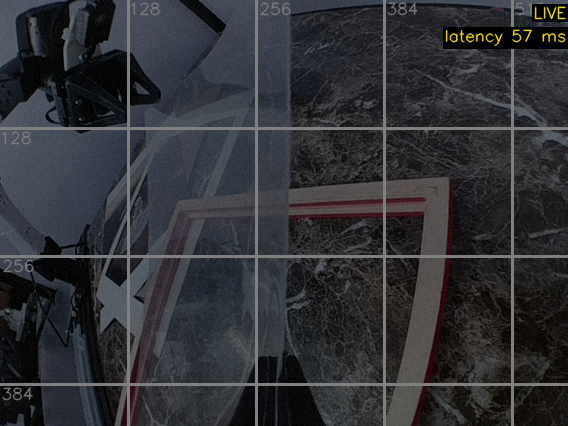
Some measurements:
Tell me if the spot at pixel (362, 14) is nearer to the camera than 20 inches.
yes
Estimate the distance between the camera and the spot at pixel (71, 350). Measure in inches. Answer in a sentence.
Its depth is about 21.3 inches.
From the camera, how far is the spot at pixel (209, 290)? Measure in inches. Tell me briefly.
Maybe 12.0 inches.
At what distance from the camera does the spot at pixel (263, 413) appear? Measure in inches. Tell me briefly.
2.4 inches.
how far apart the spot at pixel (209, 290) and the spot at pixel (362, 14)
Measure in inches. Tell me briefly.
Estimated: 16.1 inches.
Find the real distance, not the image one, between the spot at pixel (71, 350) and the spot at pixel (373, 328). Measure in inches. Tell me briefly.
Looks like 26.8 inches.
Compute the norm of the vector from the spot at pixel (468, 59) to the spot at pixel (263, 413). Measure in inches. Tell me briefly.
Roughly 12.1 inches.
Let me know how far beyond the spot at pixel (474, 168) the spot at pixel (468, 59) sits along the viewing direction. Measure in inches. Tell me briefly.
1.3 inches farther.
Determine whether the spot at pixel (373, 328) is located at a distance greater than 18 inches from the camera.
no
